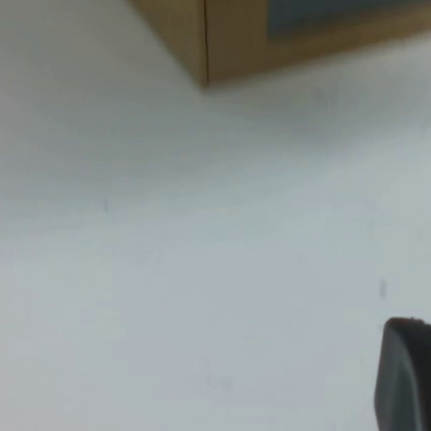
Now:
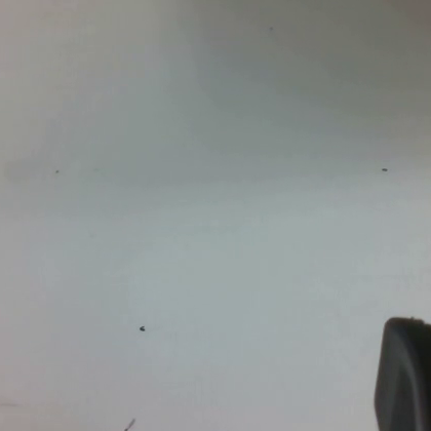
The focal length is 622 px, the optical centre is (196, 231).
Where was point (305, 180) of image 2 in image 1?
[33, 253]
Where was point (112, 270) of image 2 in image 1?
out of view
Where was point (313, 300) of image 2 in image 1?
[47, 391]
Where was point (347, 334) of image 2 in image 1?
[81, 422]
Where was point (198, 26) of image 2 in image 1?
out of view
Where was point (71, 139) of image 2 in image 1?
out of view
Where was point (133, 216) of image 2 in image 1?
out of view
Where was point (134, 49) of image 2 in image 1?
out of view
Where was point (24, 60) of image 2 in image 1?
out of view
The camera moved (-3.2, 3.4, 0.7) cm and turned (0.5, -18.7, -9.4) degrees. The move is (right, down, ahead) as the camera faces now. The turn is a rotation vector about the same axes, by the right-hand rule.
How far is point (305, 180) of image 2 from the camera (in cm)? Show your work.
Match in image 1: (33, 253)
Lens distortion: small
With the camera's turn undone = (33, 253) rotated by (-0.5, 18.7, 9.4) degrees = (237, 248)
Shift in x = 237 − 305 = -68 px
Pixels from centre = 237 − 196 = 41 px
Depth = (focal length × move right − pixels from centre × move ahead) / shift = (622 × (-3.2) − 41 × 0.7) / (-68) = (-1990.4 − 28.7) / (-68) = -2019.1 / (-68) = 29.7 cm
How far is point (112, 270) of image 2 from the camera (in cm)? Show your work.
Match in image 1: out of view, so can't triangulate
Depth by eye ≈ 27.2 cm
